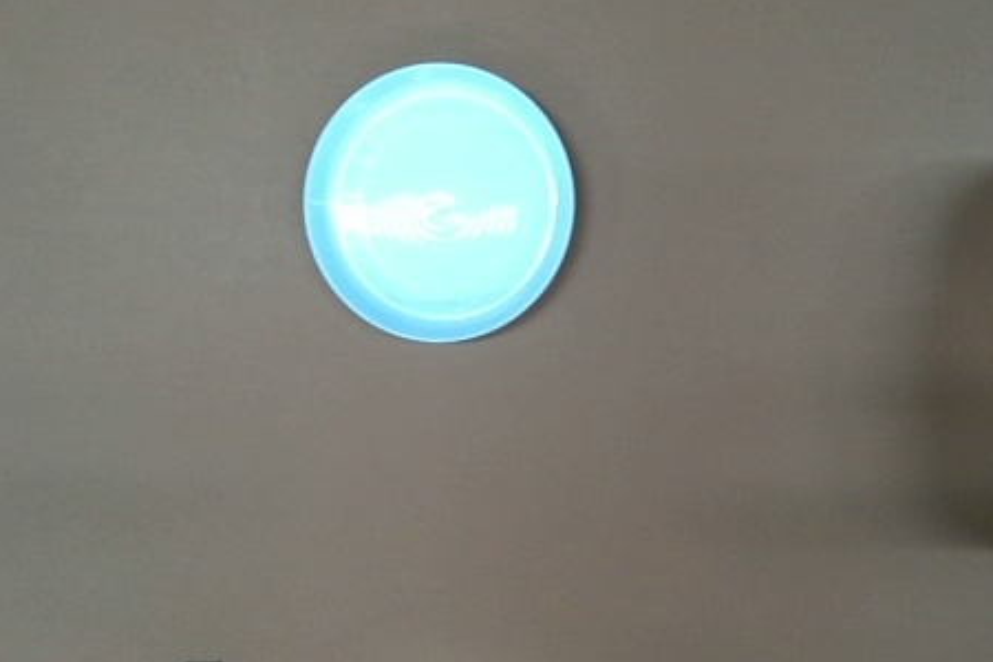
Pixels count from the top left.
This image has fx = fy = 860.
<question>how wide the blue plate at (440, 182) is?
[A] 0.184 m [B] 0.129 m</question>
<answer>A</answer>
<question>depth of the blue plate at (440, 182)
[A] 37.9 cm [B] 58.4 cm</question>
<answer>B</answer>
